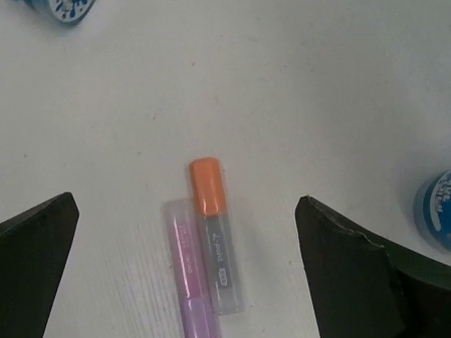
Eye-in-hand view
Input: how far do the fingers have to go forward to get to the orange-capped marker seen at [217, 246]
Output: approx. 2.2 inches
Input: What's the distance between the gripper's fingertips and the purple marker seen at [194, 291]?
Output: approx. 6.3 inches
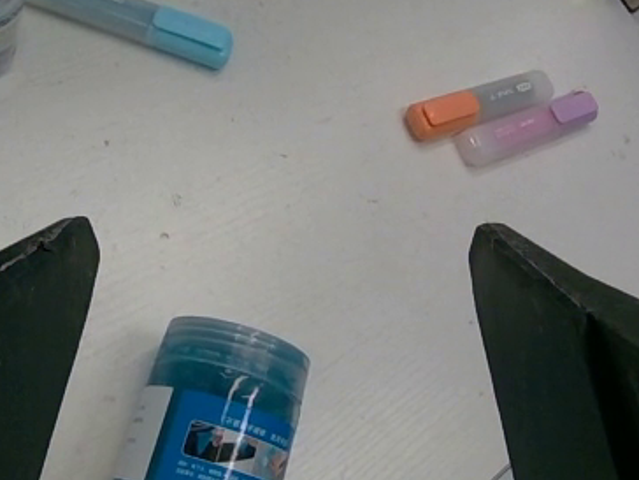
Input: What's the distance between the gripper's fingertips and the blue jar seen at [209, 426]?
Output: approx. 5.3 inches
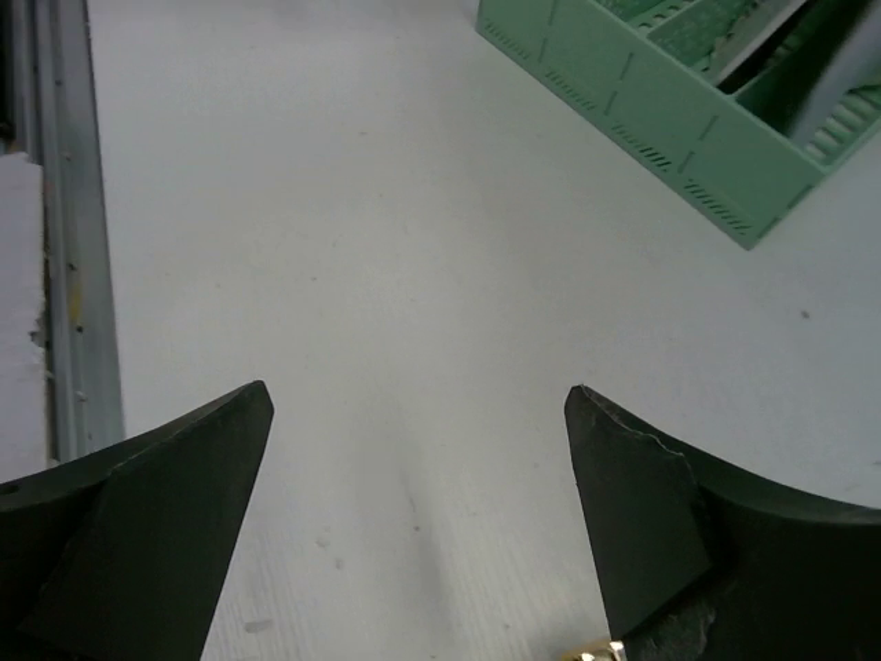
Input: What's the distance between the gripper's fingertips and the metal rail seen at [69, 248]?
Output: approx. 14.2 inches
